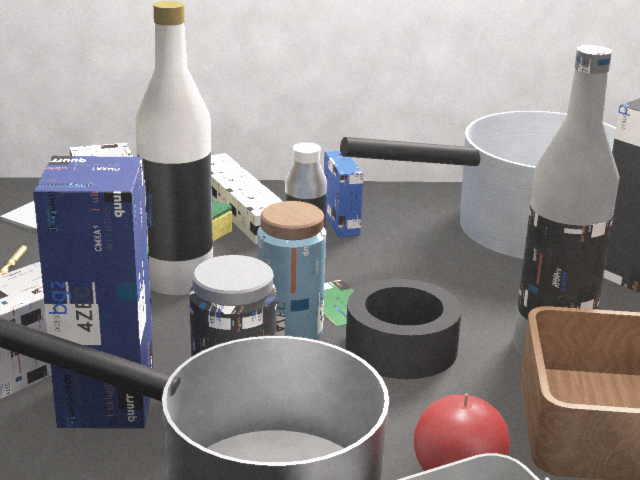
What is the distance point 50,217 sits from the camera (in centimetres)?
82.3

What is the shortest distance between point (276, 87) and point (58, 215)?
2.669 ft

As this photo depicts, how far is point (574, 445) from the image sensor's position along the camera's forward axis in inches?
33.68

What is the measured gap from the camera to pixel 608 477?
866 millimetres

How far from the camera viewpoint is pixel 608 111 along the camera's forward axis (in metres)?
1.632

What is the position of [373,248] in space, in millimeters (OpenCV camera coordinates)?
(63, 10, 1240)

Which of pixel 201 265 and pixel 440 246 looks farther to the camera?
pixel 440 246

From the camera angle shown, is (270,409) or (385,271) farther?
(385,271)

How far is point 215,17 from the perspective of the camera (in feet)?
5.073

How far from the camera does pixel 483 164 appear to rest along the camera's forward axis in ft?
3.987

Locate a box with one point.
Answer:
(343, 194)

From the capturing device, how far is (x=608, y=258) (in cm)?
117.4

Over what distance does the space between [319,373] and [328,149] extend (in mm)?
805

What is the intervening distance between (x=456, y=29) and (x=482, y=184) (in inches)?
16.60

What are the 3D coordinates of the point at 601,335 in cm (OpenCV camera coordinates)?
(26.3, 8.9, 98.9)

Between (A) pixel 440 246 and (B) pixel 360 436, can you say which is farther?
(A) pixel 440 246

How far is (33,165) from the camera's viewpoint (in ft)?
5.372

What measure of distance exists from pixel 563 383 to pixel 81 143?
0.914 meters
